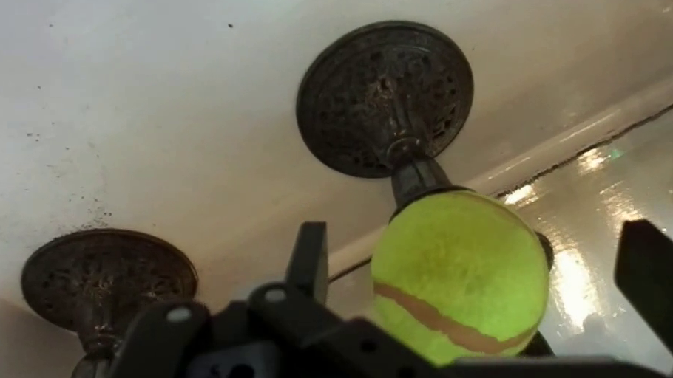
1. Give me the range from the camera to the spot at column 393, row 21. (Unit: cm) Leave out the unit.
24.6
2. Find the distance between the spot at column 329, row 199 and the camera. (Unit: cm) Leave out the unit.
31.8
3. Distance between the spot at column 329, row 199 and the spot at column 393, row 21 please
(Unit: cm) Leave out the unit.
11.5
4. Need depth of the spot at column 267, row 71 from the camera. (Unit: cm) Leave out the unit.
25.5
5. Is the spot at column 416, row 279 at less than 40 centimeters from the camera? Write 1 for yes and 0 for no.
1
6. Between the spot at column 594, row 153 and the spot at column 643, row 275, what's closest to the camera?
spot at column 643, row 275
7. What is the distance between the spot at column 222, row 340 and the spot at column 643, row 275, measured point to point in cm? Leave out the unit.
10.8
